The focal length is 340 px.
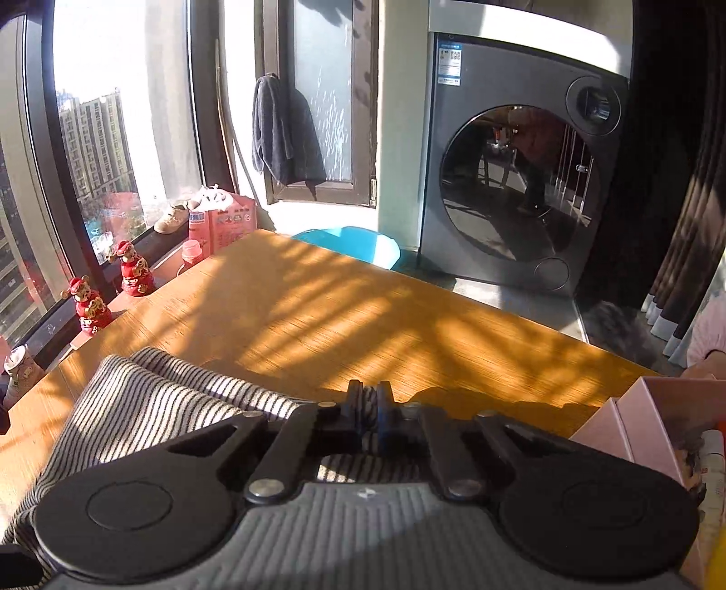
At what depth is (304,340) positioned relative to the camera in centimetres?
23.5

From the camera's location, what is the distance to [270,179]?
120.6 cm

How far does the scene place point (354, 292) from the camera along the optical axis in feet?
0.917

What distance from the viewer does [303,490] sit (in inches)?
2.11

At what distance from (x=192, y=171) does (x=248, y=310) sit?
126.0 centimetres

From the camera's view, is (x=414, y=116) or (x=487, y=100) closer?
(x=487, y=100)

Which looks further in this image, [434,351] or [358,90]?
[358,90]

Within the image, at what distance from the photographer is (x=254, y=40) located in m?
0.855

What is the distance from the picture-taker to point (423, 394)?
0.658 ft

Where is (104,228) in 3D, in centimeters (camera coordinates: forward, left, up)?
(79.2, 81.5, 24.9)

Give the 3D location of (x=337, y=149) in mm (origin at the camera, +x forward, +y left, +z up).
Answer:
(1112, 106, 569)

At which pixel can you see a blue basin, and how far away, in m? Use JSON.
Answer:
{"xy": [358, 242], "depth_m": 1.138}

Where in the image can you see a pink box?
(657,422)

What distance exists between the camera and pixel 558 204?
0.920 meters

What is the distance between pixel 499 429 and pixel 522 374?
0.152 metres

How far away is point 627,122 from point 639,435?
110.0 centimetres

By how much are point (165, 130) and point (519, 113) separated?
128.6 centimetres

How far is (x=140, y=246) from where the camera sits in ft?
3.003

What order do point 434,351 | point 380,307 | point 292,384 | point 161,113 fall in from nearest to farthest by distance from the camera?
point 292,384 < point 434,351 < point 380,307 < point 161,113
